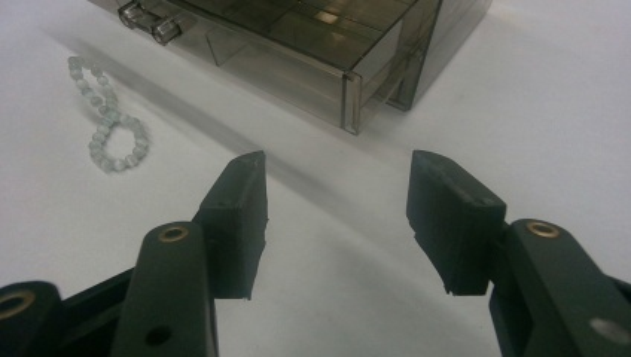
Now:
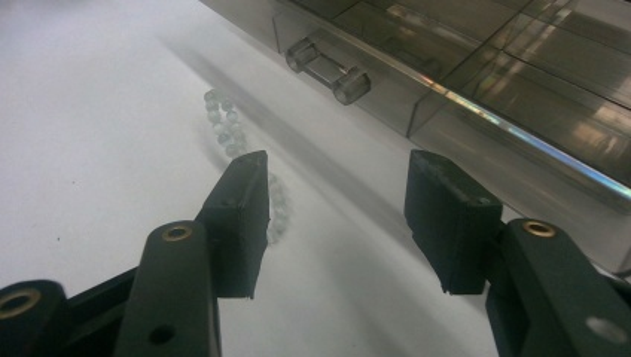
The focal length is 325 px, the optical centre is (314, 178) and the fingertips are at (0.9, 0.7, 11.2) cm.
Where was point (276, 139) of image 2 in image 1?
[143, 95]
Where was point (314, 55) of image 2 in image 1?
[142, 13]
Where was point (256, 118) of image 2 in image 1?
[127, 82]
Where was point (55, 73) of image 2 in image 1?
out of view
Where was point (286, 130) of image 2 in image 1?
[155, 89]
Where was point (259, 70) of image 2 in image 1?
[133, 46]
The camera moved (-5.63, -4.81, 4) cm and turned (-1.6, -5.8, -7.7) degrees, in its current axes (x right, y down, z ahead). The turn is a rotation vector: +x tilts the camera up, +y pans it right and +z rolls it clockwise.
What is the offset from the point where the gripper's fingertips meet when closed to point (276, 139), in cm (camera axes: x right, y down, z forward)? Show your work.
Match in image 1: (143, 95)
Lens distortion: small
With the camera's turn undone = (143, 95) rotated by (1.6, 5.8, 7.7) degrees = (194, 70)
Disparity in x = 194 - 276 = -82 px
Pixels from centre = 194 - 314 = -120 px
Depth = (focal length * move right - pixels from centre * move ahead) / disparity = (325 * (-5.63) - (-120) * 4) / (-82) = (-1829.75 - (-480)) / (-82) = -1349.75 / (-82) = 16.5 cm
Right of the camera = (x - centre x) * depth / focal length = (276 - 314) * 16.5 / 325 = -1.9 cm
Down from the camera = (y - centre y) * depth / focal length = (139 - 178) * 16.5 / 325 = -2.0 cm
Offset = (right, down, depth) - fingertips = (-1.9, -2.0, 16.5) - (0.9, 0.7, 11.2) = (-2.8, -2.7, 5.3) cm
Between the fingers? no
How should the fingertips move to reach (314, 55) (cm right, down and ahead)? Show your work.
Match in image 1: (142, 13)
Lens distortion: small
With the camera's turn undone = (142, 13) rotated by (1.6, 5.8, 7.7) degrees = (203, -10)
Disparity in x = 203 - 314 = -111 px
Pixels from centre = 203 - 314 = -111 px
Depth = (focal length * move right - pixels from centre * move ahead) / disparity = (325 * (-5.63) - (-111) * 4) / (-111) = (-1829.75 - (-444)) / (-111) = -1385.75 / (-111) = 12.5 cm
Right of the camera = (x - centre x) * depth / focal length = (314 - 314) * 12.5 / 325 = 0.0 cm
Down from the camera = (y - centre y) * depth / focal length = (55 - 178) * 12.5 / 325 = -4.7 cm
Offset = (right, down, depth) - fingertips = (0.0, -4.7, 12.5) - (0.9, 0.7, 11.2) = (-0.9, -5.4, 1.3) cm
Between the fingers? no
